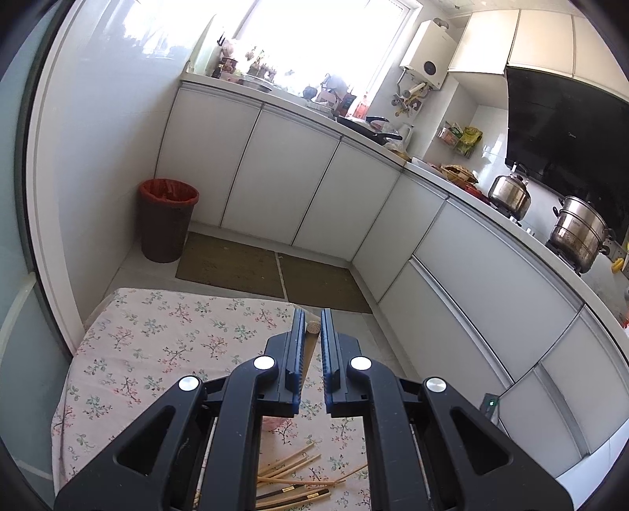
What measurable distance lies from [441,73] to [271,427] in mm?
2125

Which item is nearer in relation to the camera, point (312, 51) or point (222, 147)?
point (222, 147)

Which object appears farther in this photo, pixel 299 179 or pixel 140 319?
pixel 299 179

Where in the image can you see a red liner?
[157, 190]

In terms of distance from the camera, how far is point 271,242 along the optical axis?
1320 mm

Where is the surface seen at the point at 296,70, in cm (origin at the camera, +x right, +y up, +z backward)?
(-12.4, 127.1, -128.8)

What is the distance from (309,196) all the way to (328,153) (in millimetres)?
238

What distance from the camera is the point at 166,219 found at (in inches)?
31.34

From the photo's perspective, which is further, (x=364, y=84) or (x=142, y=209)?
(x=364, y=84)

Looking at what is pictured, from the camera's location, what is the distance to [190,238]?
1.13 m

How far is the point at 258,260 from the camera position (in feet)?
4.08

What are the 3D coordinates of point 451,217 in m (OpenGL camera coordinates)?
(0.574, 0.166, -0.888)

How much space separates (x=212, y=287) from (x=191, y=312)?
1.590ft

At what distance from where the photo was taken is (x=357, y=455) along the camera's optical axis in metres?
0.35

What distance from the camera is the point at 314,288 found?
49.57 inches

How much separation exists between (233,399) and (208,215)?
1.22 metres

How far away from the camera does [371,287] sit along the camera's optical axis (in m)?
1.29

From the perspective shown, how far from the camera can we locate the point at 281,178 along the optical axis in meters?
1.11

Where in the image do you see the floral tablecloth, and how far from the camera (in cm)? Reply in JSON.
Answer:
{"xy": [157, 346], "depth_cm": 37.5}
